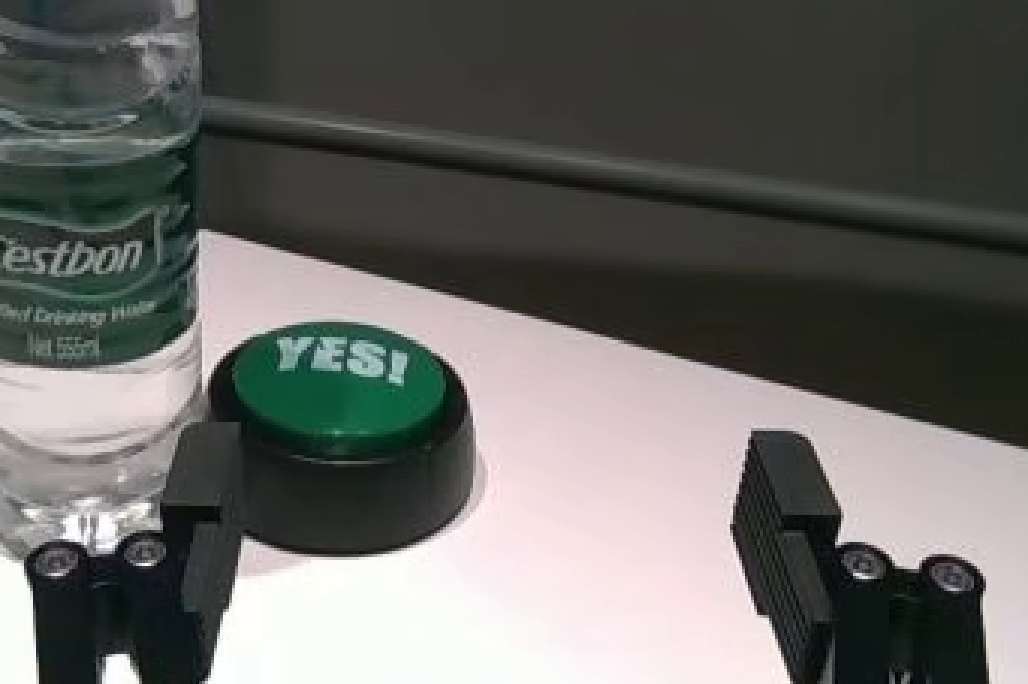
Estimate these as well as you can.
> I need the width of the low round green button. Measure in cm. A rough figure will do.
About 6 cm.
> What is the depth value of the low round green button, in cm? A rough figure will do.
About 33 cm.
